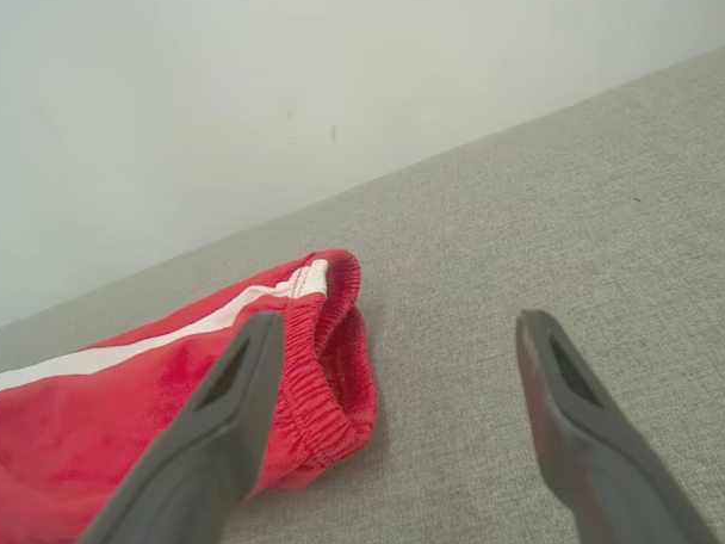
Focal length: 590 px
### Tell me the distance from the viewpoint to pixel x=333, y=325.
0.235 metres

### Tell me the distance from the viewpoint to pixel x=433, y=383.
0.234 metres

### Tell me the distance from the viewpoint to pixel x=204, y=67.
0.557 metres

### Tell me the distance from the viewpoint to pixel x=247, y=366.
0.092 metres

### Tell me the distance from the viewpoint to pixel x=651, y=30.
0.512 metres

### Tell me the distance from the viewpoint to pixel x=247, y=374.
0.091 metres

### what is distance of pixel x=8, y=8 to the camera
0.536 metres

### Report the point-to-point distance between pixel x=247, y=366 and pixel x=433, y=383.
0.152 metres

